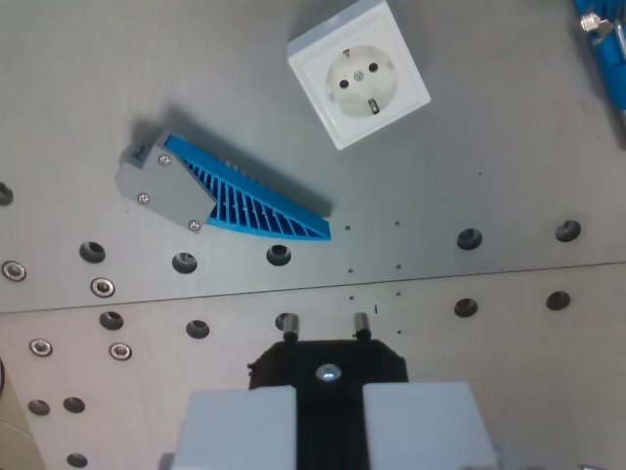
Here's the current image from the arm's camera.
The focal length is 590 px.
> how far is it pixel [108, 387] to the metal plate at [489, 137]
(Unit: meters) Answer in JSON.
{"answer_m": 0.357}
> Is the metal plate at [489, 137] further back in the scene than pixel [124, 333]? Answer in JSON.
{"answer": false}
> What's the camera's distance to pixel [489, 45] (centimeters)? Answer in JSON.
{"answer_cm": 37.2}
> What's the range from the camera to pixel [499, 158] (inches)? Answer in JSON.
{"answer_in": 16.0}
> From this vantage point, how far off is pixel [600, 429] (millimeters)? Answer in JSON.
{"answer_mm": 527}
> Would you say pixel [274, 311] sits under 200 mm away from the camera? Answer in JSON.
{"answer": false}
